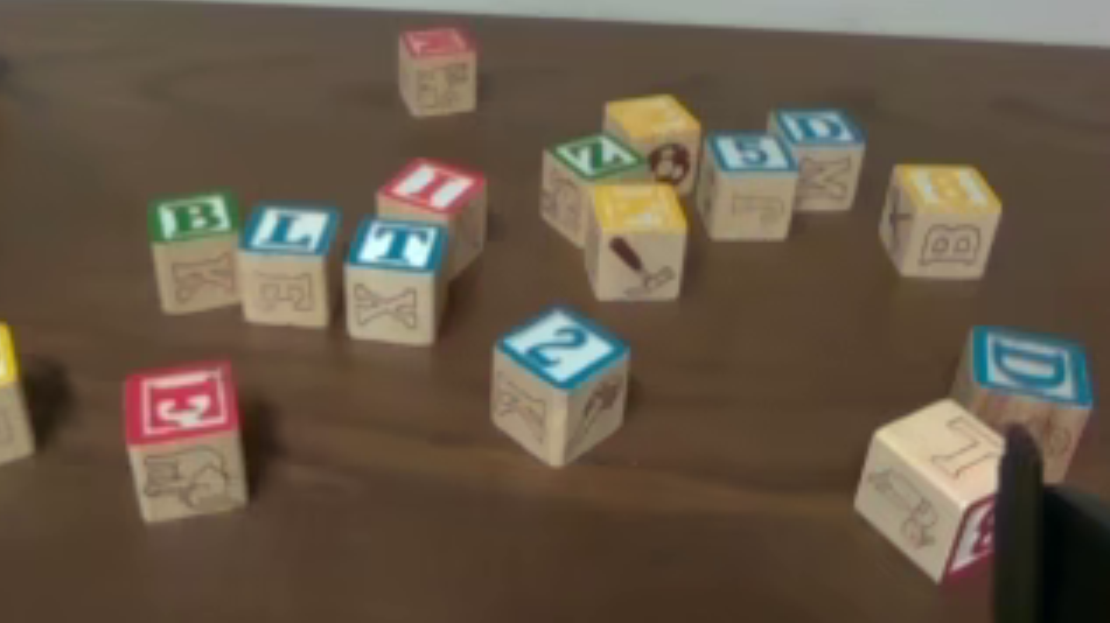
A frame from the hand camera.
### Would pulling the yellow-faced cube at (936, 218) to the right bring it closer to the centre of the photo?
no

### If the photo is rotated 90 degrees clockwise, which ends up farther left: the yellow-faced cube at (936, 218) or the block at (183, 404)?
the block

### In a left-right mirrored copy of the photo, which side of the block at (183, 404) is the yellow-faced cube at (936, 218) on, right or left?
left

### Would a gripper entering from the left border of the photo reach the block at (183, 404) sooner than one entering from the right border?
yes

